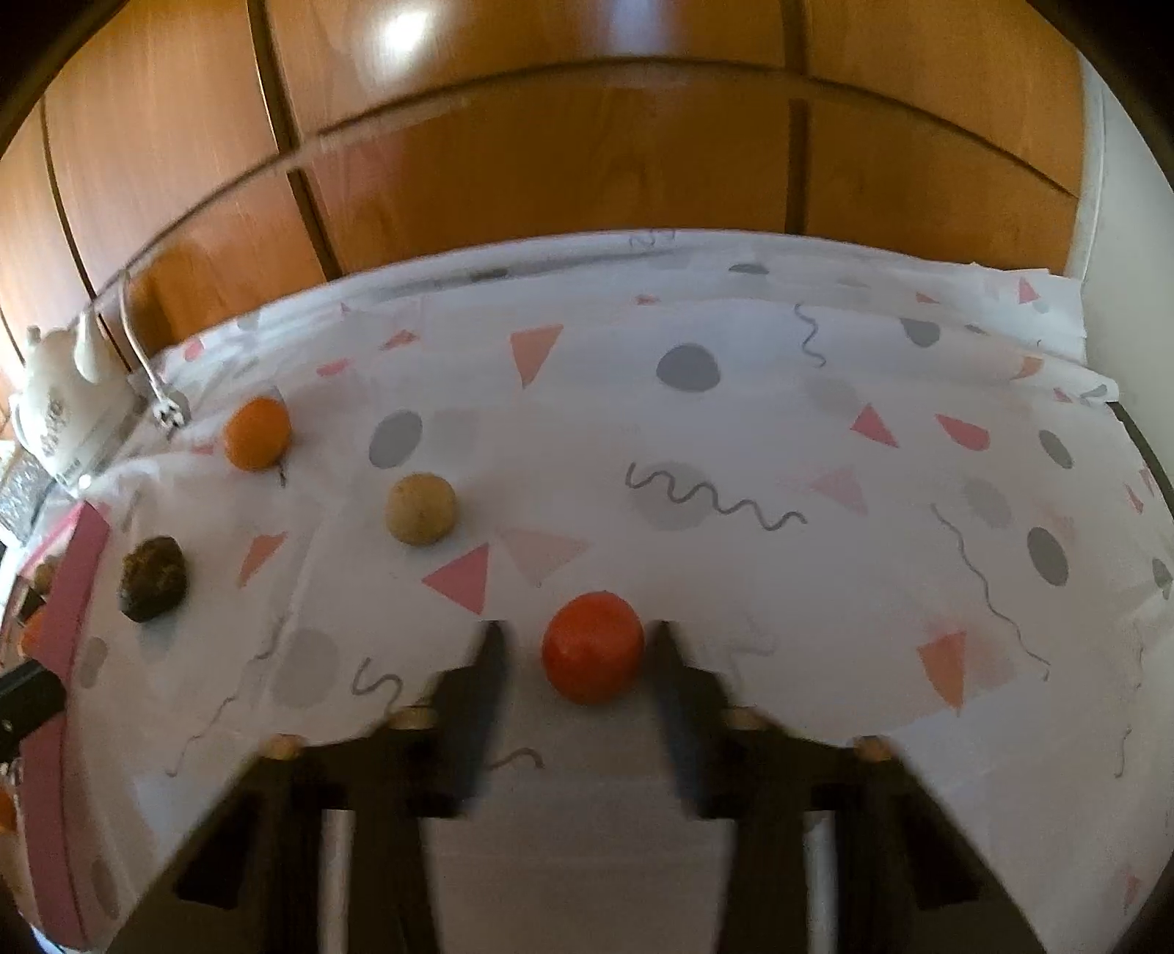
<question>Judging by the image, how wide do you think the small red fruit at 593,643 is? A rough figure will do.</question>
<answer>1 inch</answer>
<question>How much distance separates the camera from the small yellow fruit at 422,505? A rough figure will do.</question>
<answer>6 inches</answer>
